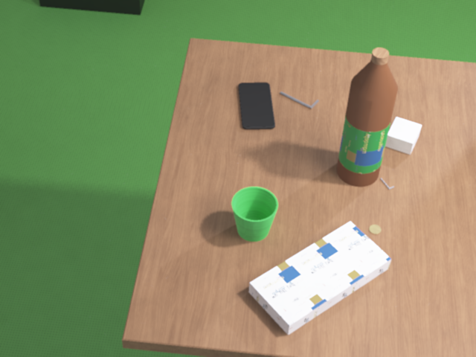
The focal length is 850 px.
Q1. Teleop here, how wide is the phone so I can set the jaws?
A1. 0.07 m

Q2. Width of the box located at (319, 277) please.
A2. 0.12 m

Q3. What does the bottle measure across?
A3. 0.08 m

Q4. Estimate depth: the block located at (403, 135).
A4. 1.78 m

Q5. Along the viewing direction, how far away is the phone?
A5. 1.87 m

